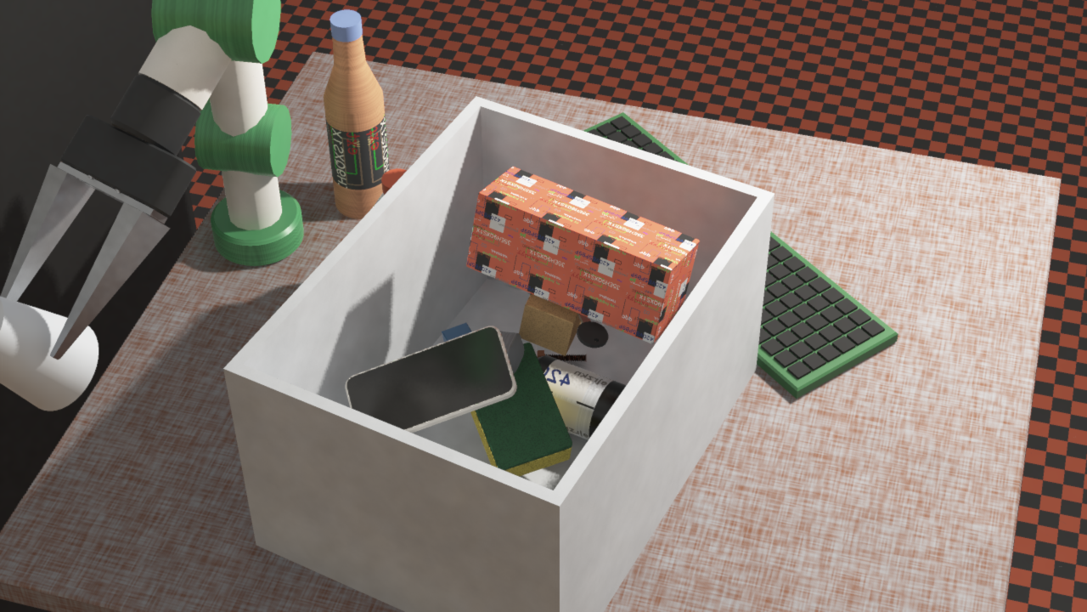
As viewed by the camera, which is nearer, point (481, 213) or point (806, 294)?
point (481, 213)

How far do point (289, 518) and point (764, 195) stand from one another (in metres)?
0.49

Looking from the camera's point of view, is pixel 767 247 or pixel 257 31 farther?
pixel 767 247

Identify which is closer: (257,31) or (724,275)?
(257,31)

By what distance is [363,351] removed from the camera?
1.61 metres

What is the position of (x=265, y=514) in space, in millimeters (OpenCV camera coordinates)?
(-236, 177, 1527)

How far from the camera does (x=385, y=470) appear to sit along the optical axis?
1.39 m

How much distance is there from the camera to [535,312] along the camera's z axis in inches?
61.00

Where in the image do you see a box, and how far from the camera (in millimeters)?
(581, 253), 1510 millimeters

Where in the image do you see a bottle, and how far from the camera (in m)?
[354, 121], 1.792 m

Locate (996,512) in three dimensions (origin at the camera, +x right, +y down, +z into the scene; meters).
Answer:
(0.401, 0.182, 1.589)

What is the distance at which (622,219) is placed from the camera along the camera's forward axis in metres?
1.53

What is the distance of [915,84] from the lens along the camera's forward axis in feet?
11.06

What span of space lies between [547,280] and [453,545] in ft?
0.83

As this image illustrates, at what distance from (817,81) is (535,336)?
6.346 feet

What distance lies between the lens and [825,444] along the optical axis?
1.65m

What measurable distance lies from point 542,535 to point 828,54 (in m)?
2.26

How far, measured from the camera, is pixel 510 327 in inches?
69.20

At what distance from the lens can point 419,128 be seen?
6.533 ft
